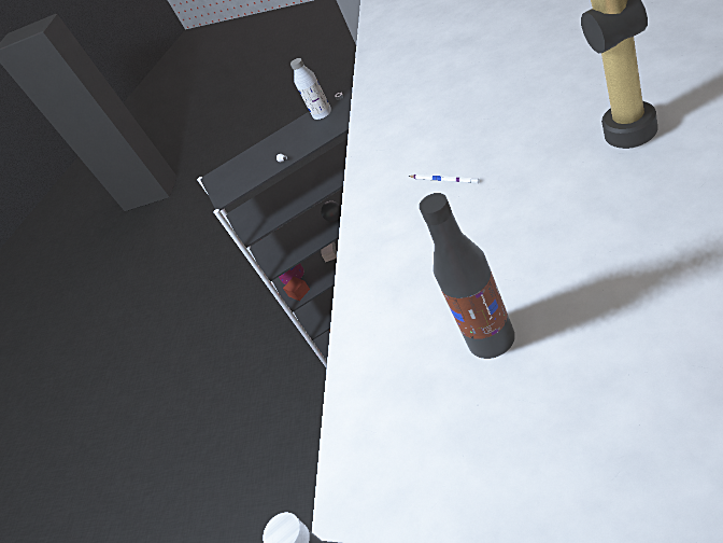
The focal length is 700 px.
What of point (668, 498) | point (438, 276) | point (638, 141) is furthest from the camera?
point (638, 141)

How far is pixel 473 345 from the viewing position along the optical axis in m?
0.832

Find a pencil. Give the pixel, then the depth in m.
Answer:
(445, 178), 1.098 m

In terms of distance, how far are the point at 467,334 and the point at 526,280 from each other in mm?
136

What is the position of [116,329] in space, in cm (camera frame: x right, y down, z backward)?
(-92.2, 21.7, -268.8)

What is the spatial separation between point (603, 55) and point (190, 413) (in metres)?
1.728

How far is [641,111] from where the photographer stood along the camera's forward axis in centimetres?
97.0

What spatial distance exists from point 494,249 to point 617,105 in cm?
26.3

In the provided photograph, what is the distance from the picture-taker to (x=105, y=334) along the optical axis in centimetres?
269.1

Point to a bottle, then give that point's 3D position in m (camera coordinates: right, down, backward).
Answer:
[467, 282], at (0.114, 0.012, -0.750)

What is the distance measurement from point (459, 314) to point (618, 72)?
40.9cm

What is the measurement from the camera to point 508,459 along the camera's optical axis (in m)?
0.744

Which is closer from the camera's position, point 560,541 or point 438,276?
point 560,541

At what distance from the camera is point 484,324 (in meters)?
0.798

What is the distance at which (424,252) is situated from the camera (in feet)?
3.323

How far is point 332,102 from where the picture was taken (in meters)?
1.843

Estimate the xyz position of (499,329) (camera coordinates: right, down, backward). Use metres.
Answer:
(0.161, 0.067, -0.812)

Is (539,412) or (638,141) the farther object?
(638,141)

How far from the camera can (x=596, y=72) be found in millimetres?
1144
